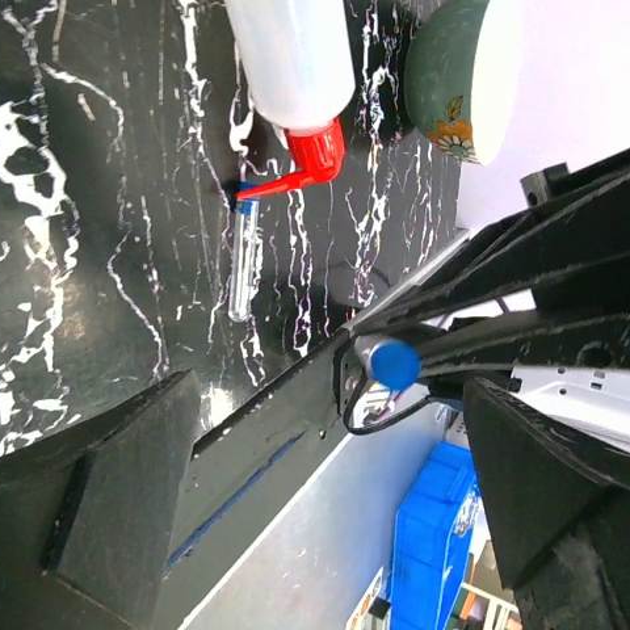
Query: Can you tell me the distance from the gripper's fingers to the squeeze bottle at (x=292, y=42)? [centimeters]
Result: 19.3 centimeters
